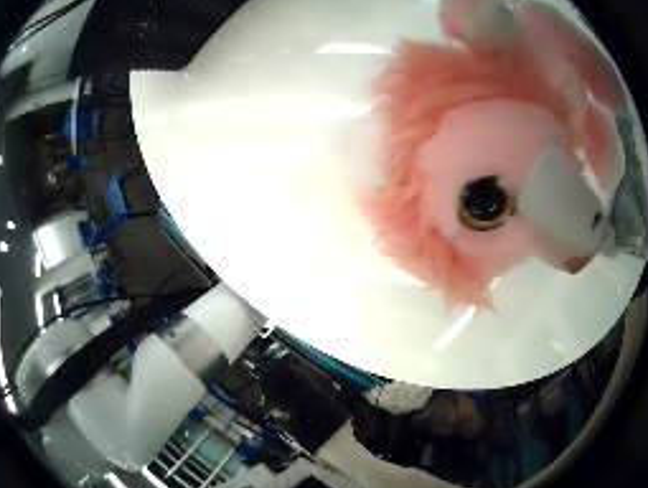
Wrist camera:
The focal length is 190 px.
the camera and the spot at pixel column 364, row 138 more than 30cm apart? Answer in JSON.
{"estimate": false}
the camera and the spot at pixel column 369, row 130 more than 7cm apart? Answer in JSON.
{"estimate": true}
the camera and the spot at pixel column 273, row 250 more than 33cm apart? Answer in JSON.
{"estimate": false}
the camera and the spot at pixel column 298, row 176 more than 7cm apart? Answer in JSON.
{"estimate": true}
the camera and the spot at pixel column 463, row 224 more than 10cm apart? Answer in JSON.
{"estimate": false}
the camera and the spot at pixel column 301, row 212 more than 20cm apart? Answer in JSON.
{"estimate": false}
